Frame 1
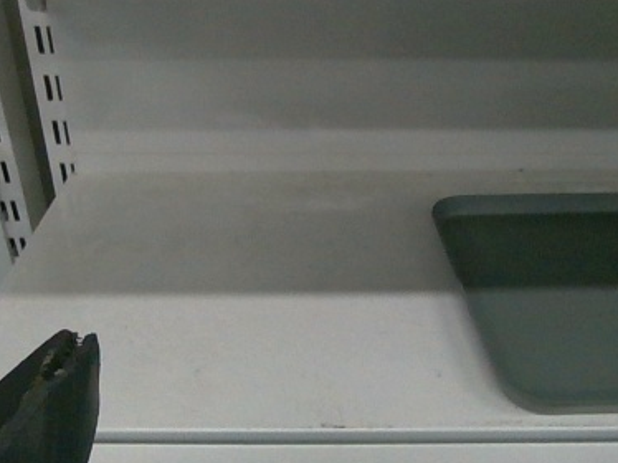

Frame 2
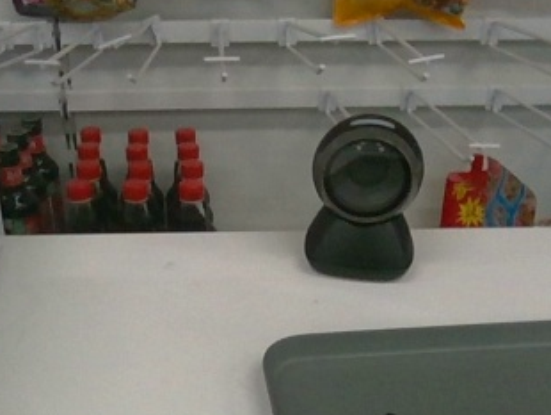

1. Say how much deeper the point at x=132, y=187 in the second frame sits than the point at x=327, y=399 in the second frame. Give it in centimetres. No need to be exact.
39 cm more distance.
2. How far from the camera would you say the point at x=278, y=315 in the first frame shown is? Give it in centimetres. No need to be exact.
Looks like 50 cm.
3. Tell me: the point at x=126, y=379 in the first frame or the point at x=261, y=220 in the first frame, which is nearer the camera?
The point at x=126, y=379 in the first frame is closer to the camera.
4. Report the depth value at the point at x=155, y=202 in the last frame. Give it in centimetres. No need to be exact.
I'd say 87 cm.
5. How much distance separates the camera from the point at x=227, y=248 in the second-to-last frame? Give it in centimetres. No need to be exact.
Around 58 cm.
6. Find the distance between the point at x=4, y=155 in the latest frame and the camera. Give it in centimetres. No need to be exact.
Estimated at 95 cm.
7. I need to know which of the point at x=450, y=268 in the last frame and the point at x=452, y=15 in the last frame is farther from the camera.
I think the point at x=452, y=15 in the last frame.
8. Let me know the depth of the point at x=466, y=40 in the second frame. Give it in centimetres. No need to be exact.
The camera is 109 cm from the point at x=466, y=40 in the second frame.
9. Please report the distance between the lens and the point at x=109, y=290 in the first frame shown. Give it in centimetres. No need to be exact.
It's roughly 52 cm from the lens.
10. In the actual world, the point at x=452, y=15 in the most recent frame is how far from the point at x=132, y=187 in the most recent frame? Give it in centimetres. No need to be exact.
~51 cm
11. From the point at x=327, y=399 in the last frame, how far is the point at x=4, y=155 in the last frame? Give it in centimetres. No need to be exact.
Somewhere around 65 cm.
